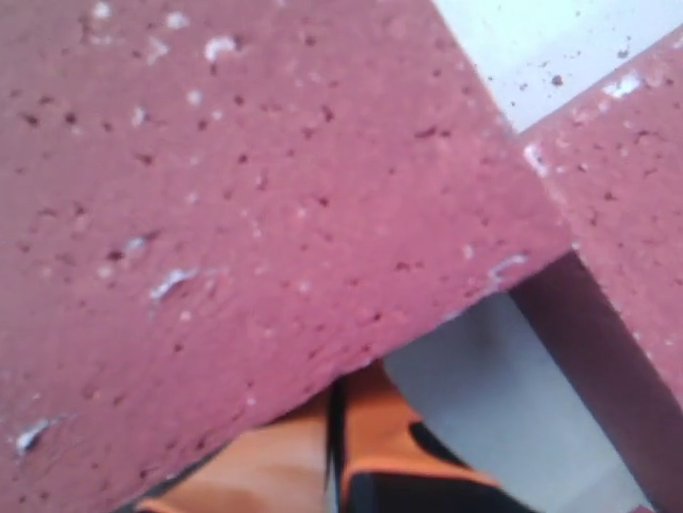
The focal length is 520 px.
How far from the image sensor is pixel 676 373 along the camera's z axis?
10.5 centimetres

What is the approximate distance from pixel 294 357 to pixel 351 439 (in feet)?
0.048

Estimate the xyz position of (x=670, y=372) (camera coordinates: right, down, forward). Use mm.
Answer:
(65, 27, 105)

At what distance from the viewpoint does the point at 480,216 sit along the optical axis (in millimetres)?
77

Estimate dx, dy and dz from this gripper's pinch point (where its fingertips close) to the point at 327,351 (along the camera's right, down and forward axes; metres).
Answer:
(-0.001, -0.014, -0.040)

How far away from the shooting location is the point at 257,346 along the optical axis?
3.12 inches

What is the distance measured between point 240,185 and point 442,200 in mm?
29

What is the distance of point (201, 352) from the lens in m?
0.079

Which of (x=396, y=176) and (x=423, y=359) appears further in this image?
(x=423, y=359)

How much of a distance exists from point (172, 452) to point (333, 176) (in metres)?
0.050

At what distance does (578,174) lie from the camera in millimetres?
105

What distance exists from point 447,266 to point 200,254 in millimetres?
36

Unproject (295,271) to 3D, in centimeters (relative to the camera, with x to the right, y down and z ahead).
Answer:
(-0.7, 0.5, 7.7)

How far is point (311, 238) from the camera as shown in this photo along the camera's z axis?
0.248ft

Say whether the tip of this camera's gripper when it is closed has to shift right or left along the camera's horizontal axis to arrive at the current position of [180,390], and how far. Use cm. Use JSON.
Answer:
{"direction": "left", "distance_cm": 2.4}

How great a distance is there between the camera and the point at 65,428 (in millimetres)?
81

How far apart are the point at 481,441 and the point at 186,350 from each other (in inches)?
4.14

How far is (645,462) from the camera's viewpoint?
140 millimetres

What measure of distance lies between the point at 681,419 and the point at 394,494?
7.8cm

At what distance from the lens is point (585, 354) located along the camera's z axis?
5.21 inches

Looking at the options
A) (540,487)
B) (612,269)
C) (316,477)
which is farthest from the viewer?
(540,487)

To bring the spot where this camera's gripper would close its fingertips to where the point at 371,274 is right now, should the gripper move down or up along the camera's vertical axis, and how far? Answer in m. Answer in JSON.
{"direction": "up", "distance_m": 0.026}

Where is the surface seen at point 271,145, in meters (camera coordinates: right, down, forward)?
(-0.009, -0.012, 0.072)

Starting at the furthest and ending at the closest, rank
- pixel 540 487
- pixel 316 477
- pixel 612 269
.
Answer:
pixel 540 487 > pixel 612 269 > pixel 316 477

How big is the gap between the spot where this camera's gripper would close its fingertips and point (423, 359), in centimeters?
4.1

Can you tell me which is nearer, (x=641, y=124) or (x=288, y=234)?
(x=288, y=234)

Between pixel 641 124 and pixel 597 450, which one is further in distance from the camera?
pixel 597 450
